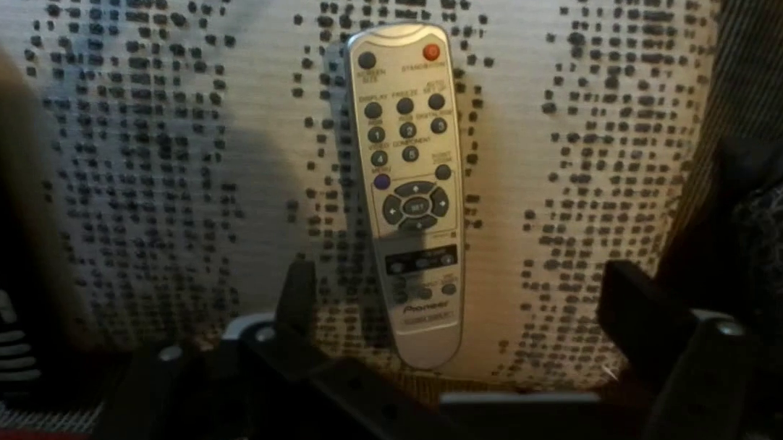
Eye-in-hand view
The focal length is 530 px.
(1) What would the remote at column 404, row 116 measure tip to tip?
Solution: 17.6 cm.
